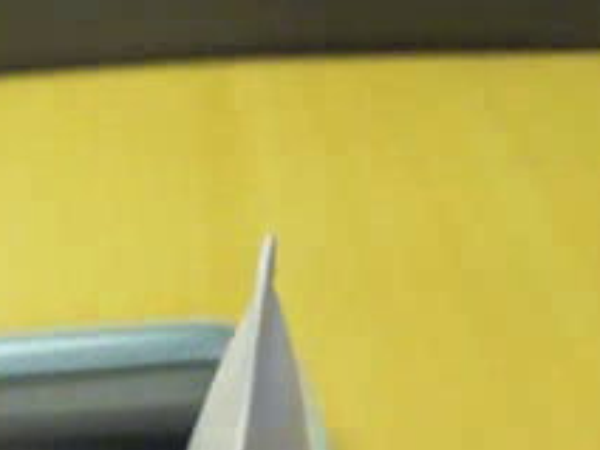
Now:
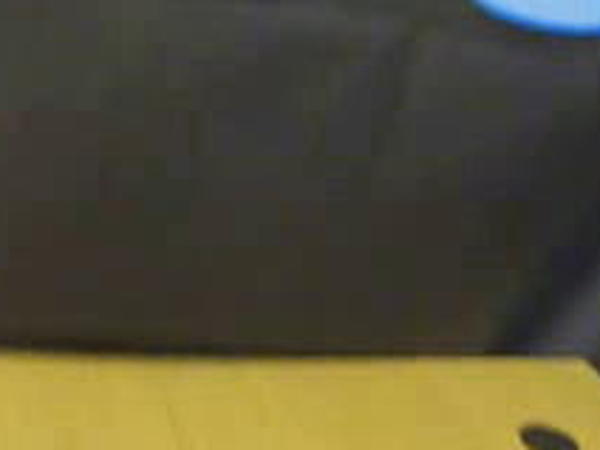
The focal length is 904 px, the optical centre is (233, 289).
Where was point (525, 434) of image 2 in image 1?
out of view
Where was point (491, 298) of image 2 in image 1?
out of view
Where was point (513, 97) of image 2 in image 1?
out of view
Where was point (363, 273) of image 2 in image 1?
out of view
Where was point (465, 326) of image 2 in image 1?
out of view
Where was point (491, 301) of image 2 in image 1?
out of view
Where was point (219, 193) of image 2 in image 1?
out of view
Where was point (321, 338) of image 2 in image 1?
out of view
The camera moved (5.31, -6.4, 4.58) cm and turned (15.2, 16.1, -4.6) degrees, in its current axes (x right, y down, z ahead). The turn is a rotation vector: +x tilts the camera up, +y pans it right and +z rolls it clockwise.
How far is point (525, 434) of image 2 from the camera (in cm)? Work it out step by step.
In image 1: out of view, so can't triangulate
Depth by eye ≈ 67.8 cm
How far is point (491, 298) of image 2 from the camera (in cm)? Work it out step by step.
In image 1: out of view, so can't triangulate
Depth by eye ≈ 80.1 cm
